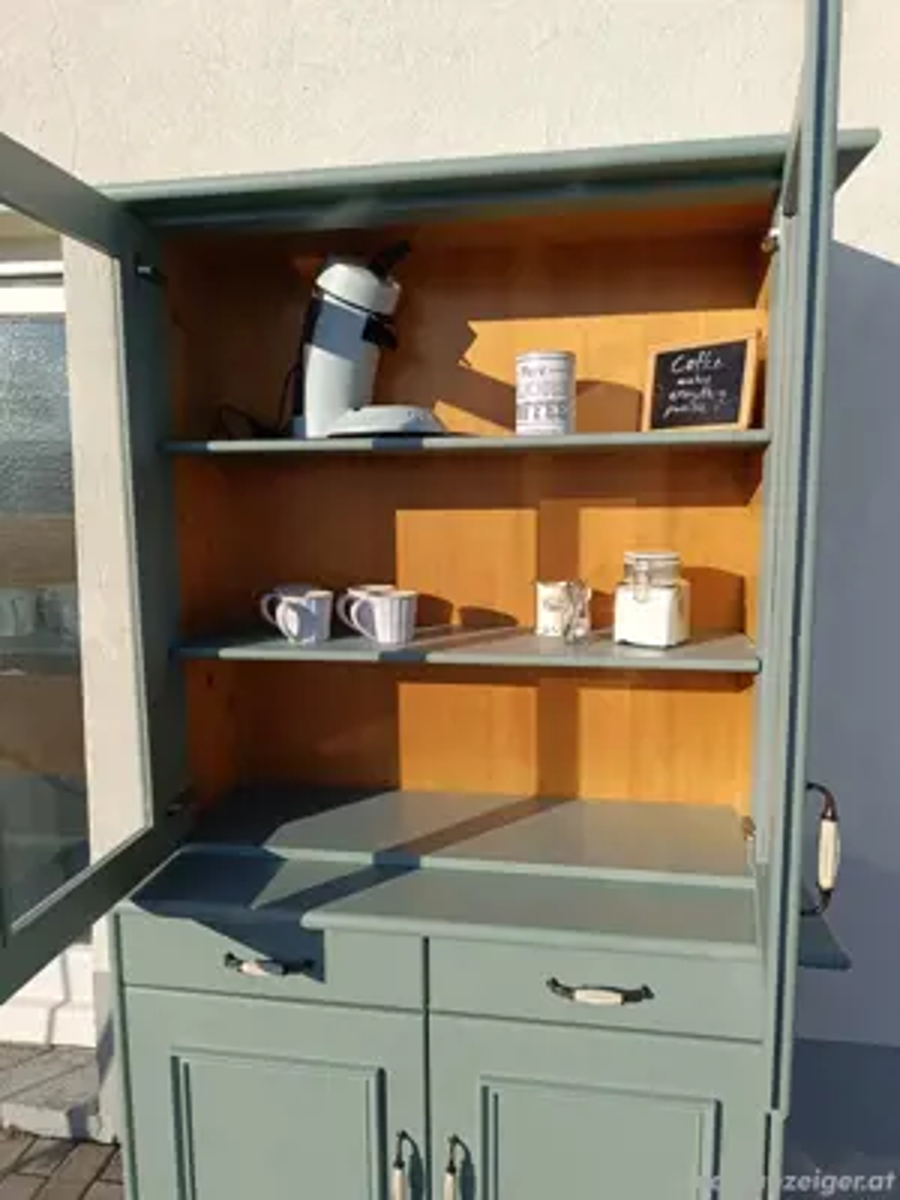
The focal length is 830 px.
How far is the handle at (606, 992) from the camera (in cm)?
125.5
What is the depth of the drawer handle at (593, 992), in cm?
125.5
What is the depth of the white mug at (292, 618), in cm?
156.5
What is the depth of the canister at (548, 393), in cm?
149.1
